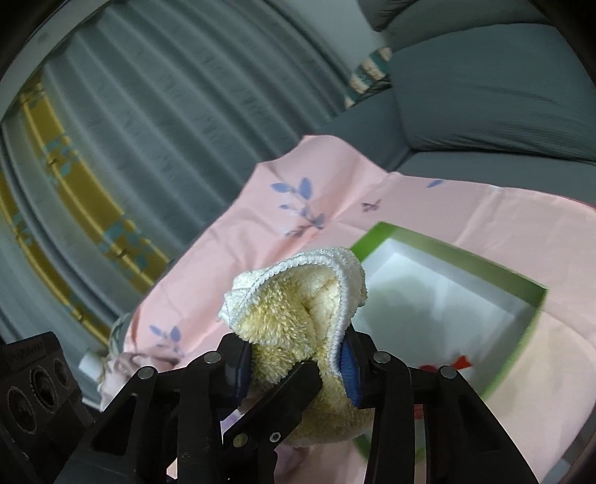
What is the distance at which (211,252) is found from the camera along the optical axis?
2.076 feet

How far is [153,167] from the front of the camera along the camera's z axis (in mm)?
866

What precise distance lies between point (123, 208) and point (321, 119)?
113.0cm

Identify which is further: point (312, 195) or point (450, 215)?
point (312, 195)

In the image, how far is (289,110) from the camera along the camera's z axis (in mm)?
1024

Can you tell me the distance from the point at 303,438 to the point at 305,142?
760mm

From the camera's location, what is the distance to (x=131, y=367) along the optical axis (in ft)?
1.75

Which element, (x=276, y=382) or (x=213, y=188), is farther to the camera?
(x=213, y=188)

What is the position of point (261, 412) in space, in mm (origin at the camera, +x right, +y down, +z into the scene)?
(-13, 61, 73)

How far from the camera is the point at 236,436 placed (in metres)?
0.06

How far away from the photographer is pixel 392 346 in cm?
25.7

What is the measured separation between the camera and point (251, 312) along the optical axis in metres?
0.10

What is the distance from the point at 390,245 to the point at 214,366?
34.6 cm

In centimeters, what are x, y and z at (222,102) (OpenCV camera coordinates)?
(-35.6, -73.6, 89.2)

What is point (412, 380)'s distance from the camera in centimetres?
6.6

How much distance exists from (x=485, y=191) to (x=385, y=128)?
1.487 feet

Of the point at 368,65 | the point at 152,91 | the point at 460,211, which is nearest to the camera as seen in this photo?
the point at 460,211

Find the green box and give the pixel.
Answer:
(536, 298)
